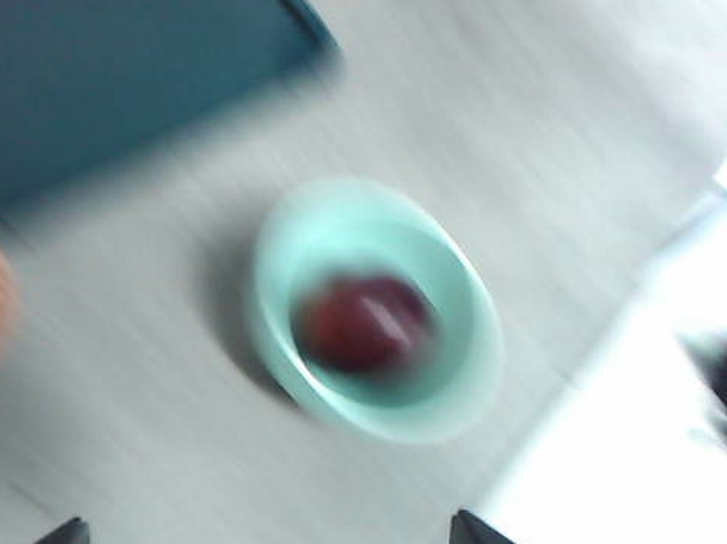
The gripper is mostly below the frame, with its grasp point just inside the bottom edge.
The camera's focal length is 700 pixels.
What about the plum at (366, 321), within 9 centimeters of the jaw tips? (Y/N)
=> N
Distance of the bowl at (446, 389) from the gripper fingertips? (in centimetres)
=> 23.8
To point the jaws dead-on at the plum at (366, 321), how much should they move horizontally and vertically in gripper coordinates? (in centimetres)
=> right by 4.2; down by 2.1
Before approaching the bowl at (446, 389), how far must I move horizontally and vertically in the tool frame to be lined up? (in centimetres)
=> right by 8.5; down by 6.0
